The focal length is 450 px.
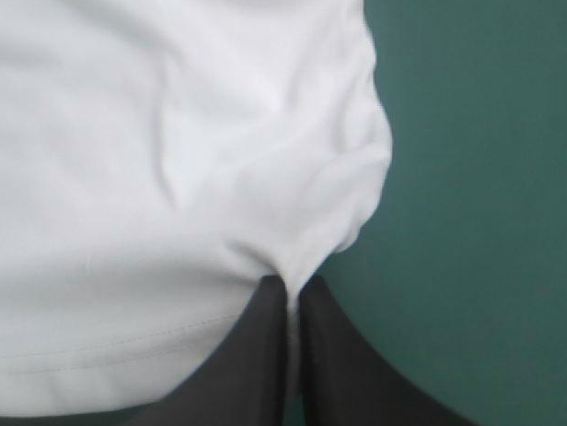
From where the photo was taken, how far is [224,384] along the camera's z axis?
73mm

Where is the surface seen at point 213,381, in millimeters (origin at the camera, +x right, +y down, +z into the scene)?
(-11, 27, 74)

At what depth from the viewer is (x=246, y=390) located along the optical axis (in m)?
0.07

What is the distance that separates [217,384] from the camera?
0.07 meters

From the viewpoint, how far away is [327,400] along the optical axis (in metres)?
0.07

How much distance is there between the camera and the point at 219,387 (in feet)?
0.24

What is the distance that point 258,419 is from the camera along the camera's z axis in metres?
0.06

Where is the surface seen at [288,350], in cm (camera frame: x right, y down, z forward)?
(0.1, 3.3, 11.2)

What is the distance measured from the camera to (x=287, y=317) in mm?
106

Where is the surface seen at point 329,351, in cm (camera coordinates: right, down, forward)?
(0.8, 2.5, 8.3)

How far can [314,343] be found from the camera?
0.09 metres

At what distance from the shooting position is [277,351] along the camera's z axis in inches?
3.28
